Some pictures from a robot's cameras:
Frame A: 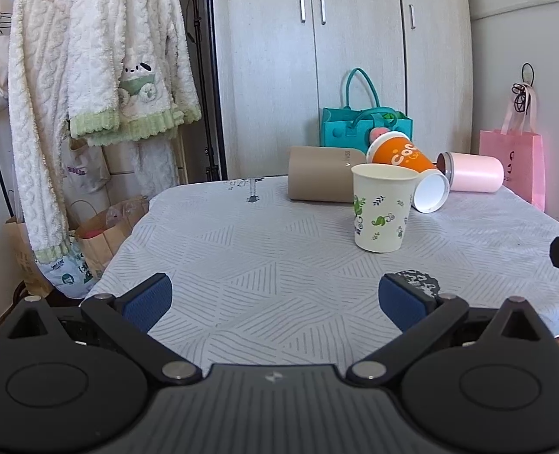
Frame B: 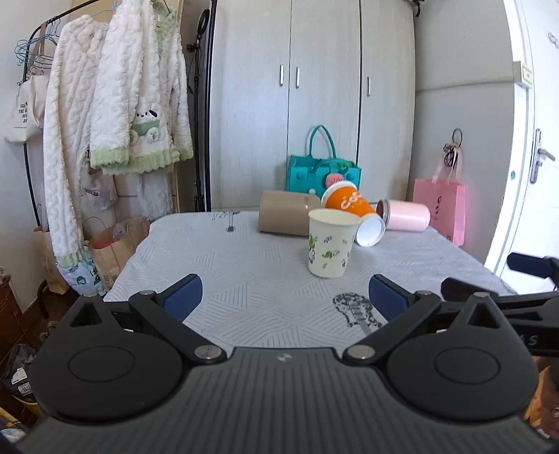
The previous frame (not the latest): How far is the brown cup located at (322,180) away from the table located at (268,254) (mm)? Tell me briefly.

roughly 144 mm

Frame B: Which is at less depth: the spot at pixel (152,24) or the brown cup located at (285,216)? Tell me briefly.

The brown cup located at (285,216) is nearer.

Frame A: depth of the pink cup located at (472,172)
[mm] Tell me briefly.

Its depth is about 447 mm.

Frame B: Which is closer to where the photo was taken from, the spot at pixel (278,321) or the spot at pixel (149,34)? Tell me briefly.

Looks like the spot at pixel (278,321).

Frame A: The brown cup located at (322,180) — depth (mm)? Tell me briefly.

425 mm from the camera.

